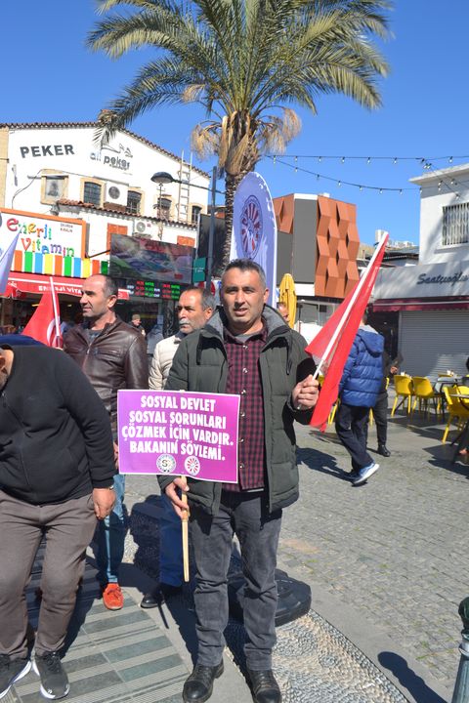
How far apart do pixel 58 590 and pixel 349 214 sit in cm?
2534

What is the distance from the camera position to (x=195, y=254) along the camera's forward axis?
21.4 m

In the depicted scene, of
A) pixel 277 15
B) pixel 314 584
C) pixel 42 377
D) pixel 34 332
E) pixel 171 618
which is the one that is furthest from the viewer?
pixel 277 15

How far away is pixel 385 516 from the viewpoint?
223 inches

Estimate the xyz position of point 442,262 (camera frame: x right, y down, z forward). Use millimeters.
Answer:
(7158, -3082, 20031)

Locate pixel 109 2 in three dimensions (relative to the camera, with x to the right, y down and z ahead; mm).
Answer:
(-2442, -6848, 11391)

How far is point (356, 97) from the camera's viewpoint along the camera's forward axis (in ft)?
39.7

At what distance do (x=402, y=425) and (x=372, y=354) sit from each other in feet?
17.5

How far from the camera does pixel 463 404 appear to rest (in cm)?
868

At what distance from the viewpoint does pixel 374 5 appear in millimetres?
11422

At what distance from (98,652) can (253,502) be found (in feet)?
4.05

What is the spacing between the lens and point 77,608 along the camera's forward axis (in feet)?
11.5

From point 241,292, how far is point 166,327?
65.0 ft

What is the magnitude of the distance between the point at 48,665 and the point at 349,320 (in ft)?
7.27

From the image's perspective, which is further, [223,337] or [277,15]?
[277,15]

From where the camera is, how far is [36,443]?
268 centimetres

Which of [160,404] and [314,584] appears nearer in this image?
[160,404]

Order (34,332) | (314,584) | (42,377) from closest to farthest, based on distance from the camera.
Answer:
(42,377)
(314,584)
(34,332)

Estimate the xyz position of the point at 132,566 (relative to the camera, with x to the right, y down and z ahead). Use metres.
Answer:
(-0.74, 1.57, 4.23)

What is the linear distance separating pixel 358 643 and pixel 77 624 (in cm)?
158

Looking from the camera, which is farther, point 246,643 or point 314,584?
point 314,584

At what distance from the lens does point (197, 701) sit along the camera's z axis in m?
2.64

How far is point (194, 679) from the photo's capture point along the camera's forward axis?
2.71 m
